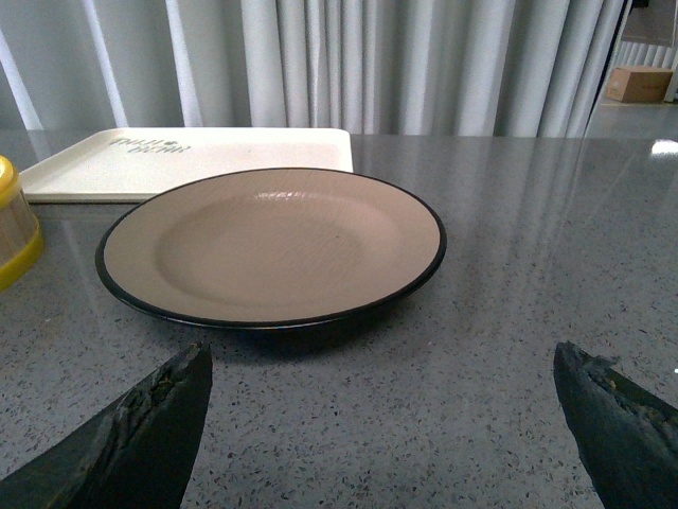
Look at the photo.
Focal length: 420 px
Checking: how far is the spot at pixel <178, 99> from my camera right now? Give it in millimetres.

Approximately 699mm.

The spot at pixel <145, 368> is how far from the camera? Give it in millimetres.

Approximately 237mm.

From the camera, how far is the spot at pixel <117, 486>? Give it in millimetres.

Approximately 65mm.

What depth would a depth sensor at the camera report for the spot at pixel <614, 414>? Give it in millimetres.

Approximately 80mm.

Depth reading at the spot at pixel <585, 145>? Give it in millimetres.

Approximately 642mm.

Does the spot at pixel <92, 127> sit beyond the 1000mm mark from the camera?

No.

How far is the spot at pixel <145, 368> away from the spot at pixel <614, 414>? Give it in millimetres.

Approximately 229mm.

